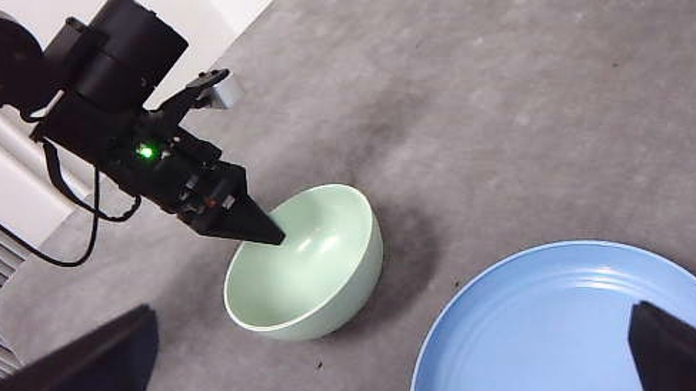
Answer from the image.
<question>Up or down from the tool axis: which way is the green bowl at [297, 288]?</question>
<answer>down</answer>
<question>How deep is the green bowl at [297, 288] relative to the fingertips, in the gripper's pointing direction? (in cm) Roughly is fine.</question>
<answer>about 36 cm</answer>
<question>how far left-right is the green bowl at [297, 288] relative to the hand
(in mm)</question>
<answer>left 79 mm</answer>
